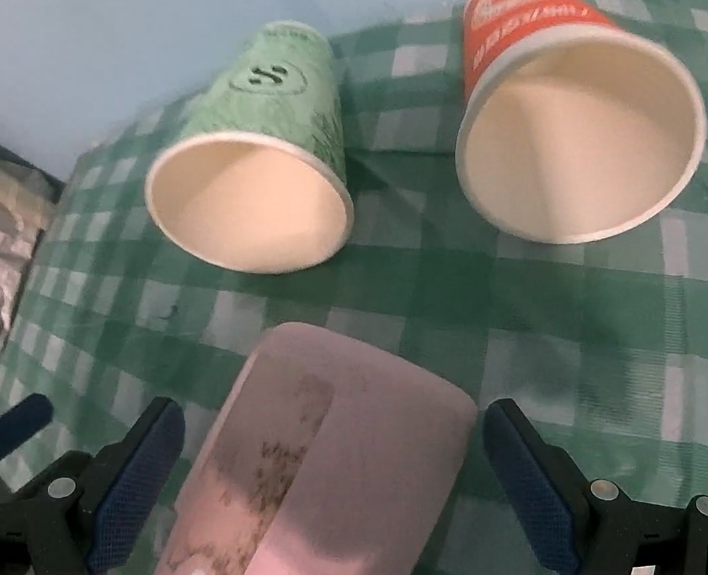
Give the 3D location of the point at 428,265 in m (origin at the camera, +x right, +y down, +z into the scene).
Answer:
(0.031, -0.009, 0.168)

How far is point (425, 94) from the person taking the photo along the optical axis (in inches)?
8.16

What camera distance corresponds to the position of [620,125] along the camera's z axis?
12.9cm

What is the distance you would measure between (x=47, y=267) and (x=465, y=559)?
1.442 ft

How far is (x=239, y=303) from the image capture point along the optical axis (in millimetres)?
203

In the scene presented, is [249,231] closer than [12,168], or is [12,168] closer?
[249,231]

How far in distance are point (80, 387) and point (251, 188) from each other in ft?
0.636

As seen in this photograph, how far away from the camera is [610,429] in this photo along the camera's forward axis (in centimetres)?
11.4

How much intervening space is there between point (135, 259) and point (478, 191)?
23.8 cm

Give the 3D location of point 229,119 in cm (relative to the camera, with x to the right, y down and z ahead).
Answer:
(-4.4, -6.0, 13.4)

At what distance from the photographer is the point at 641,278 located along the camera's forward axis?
12.7 centimetres

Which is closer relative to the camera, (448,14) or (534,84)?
(534,84)

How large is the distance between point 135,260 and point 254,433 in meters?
0.221

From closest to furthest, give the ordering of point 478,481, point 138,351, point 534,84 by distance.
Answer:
point 478,481 < point 534,84 < point 138,351

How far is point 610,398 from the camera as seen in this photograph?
11.8cm

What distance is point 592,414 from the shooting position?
11.8 cm

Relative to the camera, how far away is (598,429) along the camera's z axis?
0.378 feet

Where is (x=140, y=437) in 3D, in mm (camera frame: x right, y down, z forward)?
(-51, 36, 85)

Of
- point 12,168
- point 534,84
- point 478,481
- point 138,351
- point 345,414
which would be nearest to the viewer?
point 345,414

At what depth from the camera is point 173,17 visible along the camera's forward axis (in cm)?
25.9

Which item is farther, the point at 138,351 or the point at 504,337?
the point at 138,351

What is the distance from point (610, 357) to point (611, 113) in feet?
0.313

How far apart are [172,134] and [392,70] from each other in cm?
19.9
